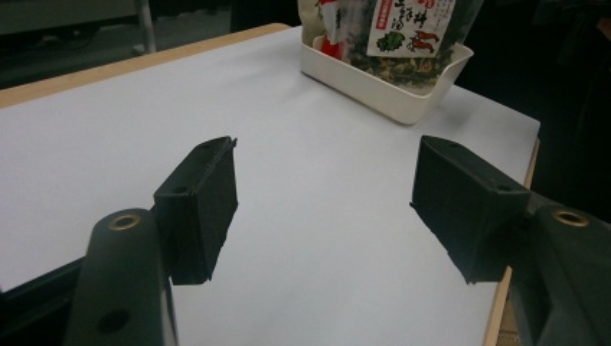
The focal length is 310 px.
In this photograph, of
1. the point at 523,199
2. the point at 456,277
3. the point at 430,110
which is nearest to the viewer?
the point at 523,199

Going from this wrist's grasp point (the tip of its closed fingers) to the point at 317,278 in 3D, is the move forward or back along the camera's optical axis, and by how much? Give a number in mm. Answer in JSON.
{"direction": "forward", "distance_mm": 144}

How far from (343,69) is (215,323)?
14.52 inches

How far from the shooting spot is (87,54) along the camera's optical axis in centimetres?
177.8

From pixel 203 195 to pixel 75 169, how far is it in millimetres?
288

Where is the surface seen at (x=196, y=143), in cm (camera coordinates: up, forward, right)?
(3.3, 34.8, -12.1)

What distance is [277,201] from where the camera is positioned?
30.6 centimetres

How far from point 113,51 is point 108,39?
165 mm

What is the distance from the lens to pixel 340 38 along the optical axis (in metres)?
0.461

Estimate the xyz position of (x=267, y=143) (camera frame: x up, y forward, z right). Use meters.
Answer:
(0.035, 0.371, -0.045)

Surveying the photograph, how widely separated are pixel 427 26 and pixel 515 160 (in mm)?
221

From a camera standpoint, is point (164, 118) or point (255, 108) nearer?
point (164, 118)

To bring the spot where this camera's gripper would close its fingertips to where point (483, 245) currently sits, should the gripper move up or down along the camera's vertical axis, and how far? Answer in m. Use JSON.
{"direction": "down", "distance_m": 0.023}

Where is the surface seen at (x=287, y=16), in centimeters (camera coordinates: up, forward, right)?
(67.7, 134.6, -7.8)

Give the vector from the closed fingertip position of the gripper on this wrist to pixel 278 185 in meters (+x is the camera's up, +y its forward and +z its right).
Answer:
(-0.017, 0.215, -0.032)

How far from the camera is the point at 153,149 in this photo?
13.02 inches

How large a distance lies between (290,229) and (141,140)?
0.632 ft

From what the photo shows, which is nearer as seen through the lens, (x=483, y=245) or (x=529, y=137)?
(x=483, y=245)

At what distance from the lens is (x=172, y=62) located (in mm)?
479

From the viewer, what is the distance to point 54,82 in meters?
0.424

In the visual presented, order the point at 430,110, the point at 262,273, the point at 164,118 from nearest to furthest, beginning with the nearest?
the point at 262,273, the point at 164,118, the point at 430,110

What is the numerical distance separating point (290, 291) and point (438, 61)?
38.5cm

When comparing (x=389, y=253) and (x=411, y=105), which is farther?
(x=411, y=105)

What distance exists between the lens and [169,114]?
37.9 cm

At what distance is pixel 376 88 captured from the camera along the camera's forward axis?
1.431 ft

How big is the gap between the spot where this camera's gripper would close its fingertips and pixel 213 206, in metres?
0.040

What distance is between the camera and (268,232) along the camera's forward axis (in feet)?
0.908
